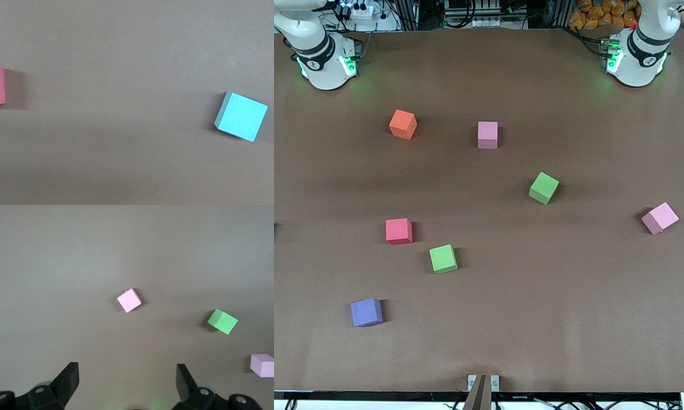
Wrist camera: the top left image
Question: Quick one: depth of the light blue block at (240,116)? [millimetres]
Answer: About 559 mm from the camera.

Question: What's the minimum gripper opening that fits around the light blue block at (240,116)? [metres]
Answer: It's about 0.066 m across.

